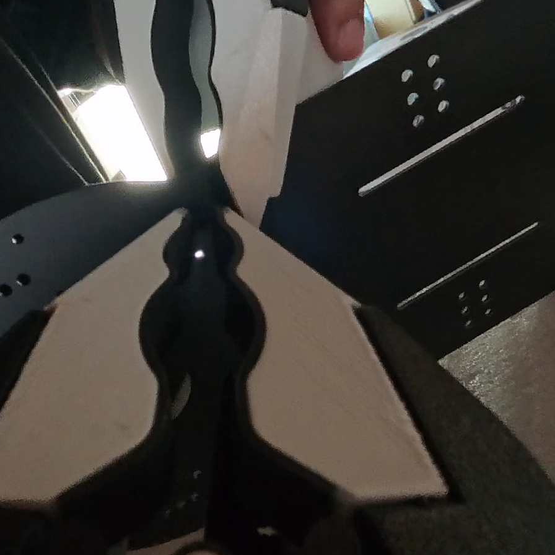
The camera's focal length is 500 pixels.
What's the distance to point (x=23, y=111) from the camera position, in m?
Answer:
0.250m
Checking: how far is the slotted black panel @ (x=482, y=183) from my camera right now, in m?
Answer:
0.197m
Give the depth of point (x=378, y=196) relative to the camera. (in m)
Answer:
0.180m
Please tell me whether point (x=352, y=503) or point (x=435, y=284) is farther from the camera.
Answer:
point (x=435, y=284)
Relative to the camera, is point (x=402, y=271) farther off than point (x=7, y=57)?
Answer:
no
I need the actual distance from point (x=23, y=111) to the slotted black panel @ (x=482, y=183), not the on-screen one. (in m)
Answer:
0.225m
